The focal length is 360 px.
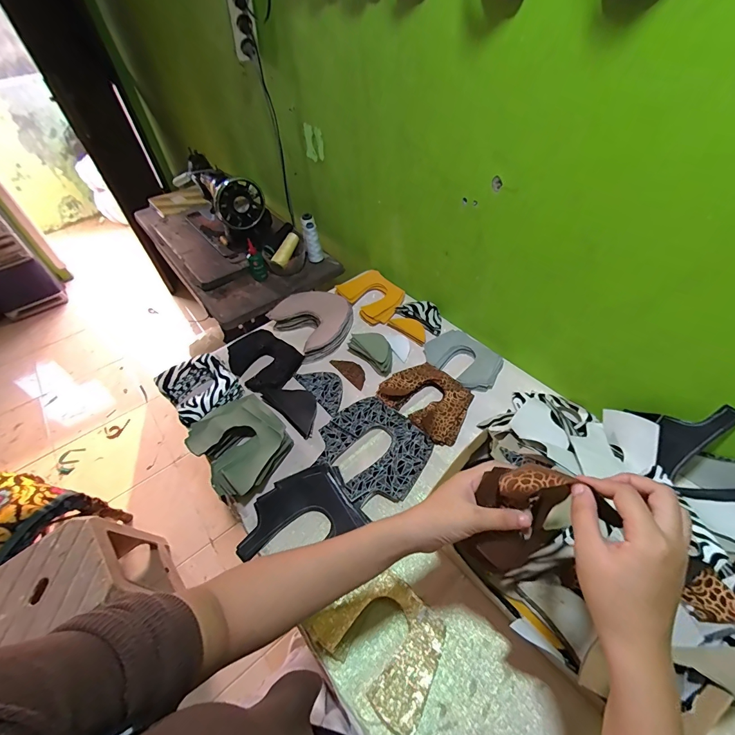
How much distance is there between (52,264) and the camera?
7.228 ft

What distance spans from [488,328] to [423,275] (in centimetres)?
19.4

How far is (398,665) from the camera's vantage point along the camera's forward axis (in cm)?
46.0

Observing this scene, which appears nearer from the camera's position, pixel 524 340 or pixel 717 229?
pixel 717 229

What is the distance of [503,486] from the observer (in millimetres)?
336

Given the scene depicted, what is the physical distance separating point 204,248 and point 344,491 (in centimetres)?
89.8

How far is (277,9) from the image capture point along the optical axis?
761mm

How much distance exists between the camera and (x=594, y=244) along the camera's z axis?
53.1cm

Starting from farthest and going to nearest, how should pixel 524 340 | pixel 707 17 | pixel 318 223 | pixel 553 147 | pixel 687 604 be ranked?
pixel 318 223 > pixel 524 340 > pixel 553 147 > pixel 687 604 > pixel 707 17

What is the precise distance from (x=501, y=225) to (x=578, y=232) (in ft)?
0.421

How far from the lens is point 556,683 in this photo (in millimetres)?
441

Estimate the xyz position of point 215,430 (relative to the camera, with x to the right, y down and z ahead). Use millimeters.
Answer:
(-276, 115, 654)

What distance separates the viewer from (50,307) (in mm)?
2222

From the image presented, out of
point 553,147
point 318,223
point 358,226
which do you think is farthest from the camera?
point 318,223

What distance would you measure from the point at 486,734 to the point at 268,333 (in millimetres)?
772

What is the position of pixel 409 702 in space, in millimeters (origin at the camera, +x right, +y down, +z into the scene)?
(51, 407, 439)

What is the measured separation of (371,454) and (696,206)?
56.2 centimetres

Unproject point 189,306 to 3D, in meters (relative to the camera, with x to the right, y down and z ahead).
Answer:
(-1.068, -0.365, 2.167)

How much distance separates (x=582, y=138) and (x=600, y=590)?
51.7cm

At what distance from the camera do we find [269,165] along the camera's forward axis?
46.55 inches

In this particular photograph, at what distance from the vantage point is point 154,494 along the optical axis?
4.627ft

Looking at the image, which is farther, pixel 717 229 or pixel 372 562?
pixel 717 229

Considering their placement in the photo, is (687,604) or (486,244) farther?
(486,244)
